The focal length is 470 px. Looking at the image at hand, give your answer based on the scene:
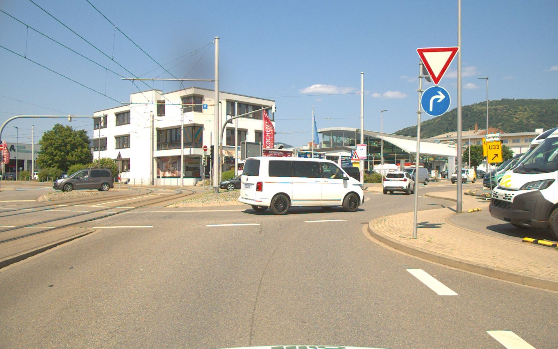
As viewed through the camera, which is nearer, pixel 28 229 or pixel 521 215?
pixel 521 215

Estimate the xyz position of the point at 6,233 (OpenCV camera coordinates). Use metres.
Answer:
(-6.69, 1.42, 11.33)

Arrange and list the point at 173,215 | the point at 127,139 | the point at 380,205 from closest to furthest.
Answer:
the point at 173,215, the point at 380,205, the point at 127,139

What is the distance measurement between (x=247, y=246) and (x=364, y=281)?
3609mm

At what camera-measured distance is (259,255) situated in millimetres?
8762

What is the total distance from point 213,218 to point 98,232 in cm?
441

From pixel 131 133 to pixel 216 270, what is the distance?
200 feet

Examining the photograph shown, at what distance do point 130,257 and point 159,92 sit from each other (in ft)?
186

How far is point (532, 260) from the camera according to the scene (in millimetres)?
7551

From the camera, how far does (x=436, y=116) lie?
9.66m

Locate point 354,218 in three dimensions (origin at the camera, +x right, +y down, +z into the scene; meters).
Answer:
(2.36, 1.49, 15.61)

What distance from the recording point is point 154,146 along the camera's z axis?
202ft

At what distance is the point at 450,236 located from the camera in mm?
10014

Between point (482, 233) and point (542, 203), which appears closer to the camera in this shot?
point (542, 203)

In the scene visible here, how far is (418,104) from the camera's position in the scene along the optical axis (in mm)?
9770

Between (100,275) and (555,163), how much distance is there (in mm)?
9001

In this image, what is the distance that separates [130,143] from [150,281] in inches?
2415

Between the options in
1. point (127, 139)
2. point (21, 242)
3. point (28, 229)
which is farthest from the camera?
point (127, 139)

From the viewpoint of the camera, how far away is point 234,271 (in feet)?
24.0

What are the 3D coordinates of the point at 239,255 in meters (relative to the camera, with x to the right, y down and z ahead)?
(-0.82, 1.48, 8.70)

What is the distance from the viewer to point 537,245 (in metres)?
8.86

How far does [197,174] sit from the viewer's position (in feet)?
196

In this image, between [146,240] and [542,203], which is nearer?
[542,203]
